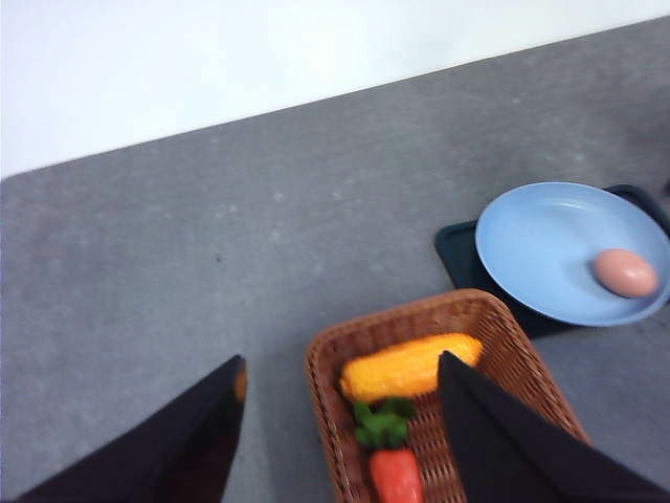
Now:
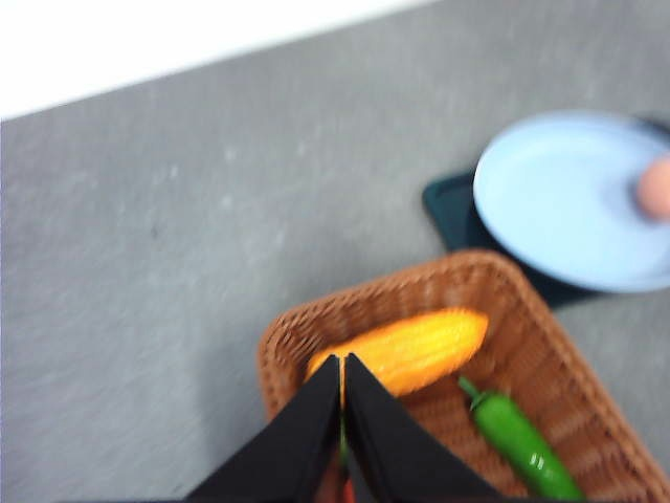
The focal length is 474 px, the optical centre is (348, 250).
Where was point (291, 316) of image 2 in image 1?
[330, 331]
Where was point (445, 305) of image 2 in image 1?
[449, 329]
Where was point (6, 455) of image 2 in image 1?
[107, 428]
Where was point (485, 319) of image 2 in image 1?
[479, 341]
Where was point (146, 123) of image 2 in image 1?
[209, 165]
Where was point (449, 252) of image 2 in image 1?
[454, 286]
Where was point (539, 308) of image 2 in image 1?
[521, 336]
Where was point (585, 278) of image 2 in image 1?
[560, 313]
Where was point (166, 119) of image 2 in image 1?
[226, 163]
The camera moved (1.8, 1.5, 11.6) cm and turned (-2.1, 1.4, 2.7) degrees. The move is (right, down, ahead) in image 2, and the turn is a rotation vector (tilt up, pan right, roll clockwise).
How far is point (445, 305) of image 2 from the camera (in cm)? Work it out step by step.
In image 1: (449, 329)
Lens distortion: small
Without the rotation = (449, 329) rotated by (2.1, -1.4, -2.7) degrees = (440, 306)
Shift in x = 440 - 445 = -5 px, too small to triangulate
Depth ≈ 37.3 cm
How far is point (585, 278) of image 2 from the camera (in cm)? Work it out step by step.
In image 1: (560, 313)
Lens distortion: small
Without the rotation = (560, 313) rotated by (2.1, -1.4, -2.7) degrees = (548, 285)
Shift in x = 548 - 585 = -37 px
Pixels from centre = 548 - 348 = 200 px
Depth = (focal length * move right - pixels from centre * move ahead) / shift = (474 * 1.8 - 200 * 11.6) / (-37) = (853.2 - 2320) / (-37) = -1466.8 / (-37) = 39.6 cm
